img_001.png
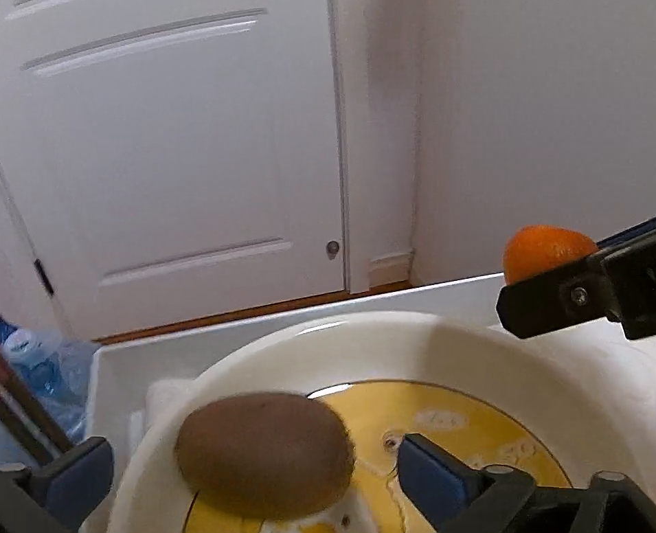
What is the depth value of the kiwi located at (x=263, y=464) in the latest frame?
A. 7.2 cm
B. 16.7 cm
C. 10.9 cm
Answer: B.
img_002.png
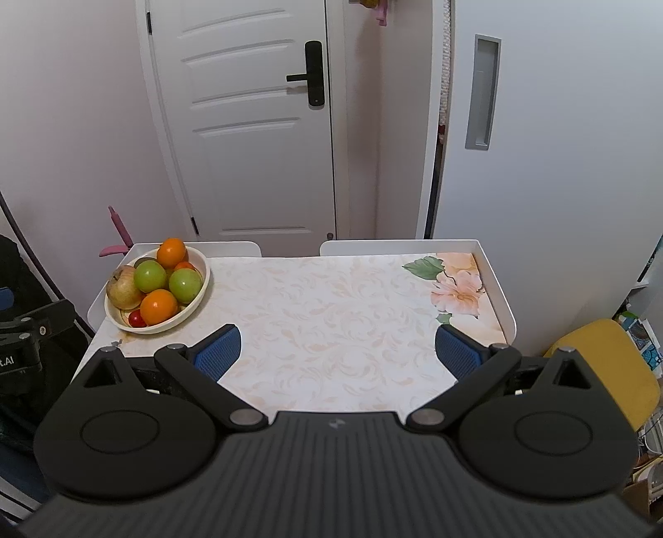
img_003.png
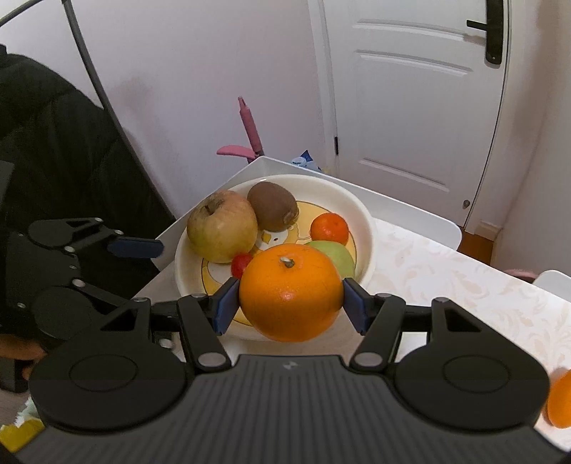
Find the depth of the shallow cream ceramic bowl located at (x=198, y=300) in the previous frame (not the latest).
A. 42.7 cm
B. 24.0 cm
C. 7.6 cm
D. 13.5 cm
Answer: A.
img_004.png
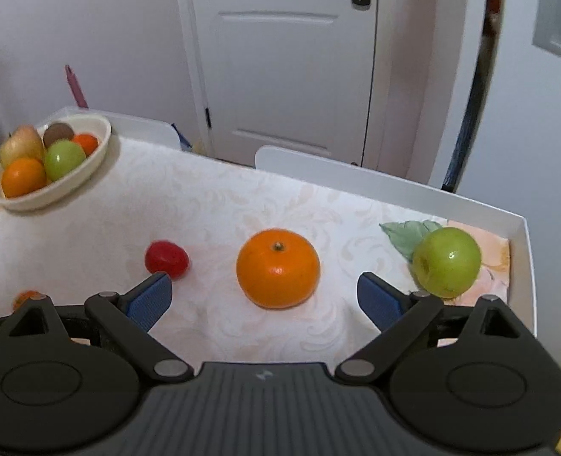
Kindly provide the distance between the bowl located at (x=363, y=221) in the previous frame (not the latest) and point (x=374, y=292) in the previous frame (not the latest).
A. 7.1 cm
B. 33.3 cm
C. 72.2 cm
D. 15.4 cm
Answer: A.
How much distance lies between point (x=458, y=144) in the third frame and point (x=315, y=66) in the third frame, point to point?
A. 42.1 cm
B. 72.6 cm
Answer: B.
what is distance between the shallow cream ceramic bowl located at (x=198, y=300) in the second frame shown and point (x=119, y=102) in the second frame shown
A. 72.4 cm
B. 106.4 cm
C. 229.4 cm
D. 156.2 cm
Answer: B.
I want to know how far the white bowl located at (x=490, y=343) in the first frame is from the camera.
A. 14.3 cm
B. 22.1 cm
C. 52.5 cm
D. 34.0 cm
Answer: B.
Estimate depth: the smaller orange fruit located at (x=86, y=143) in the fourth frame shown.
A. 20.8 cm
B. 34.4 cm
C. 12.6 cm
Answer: B.
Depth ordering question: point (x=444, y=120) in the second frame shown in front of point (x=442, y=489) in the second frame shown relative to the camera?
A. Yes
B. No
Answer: B.
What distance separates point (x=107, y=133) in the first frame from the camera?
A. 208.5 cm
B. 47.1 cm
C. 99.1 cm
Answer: C.
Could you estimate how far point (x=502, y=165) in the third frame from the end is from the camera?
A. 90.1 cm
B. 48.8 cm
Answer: B.
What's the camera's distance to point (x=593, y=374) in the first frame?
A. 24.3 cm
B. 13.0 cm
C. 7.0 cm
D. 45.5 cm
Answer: A.
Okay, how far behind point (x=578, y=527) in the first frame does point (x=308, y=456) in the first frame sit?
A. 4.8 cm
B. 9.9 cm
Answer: B.
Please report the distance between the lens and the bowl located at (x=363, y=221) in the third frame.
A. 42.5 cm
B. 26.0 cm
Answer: B.
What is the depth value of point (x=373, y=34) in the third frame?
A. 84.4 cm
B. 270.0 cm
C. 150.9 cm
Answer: A.
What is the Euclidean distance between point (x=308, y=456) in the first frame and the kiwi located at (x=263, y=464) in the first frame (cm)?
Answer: 1.6 cm
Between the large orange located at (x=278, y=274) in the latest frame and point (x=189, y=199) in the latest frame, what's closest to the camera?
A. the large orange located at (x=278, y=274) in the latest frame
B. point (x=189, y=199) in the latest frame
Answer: A.
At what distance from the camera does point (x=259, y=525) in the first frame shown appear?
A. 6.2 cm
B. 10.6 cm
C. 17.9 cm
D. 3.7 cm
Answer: C.
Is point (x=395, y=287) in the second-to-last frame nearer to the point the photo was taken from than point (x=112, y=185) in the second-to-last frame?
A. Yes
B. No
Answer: A.
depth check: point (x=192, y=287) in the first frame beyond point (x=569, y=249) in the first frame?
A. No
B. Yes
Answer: B.
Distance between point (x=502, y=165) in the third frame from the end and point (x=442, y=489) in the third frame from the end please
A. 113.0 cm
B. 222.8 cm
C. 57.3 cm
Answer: C.
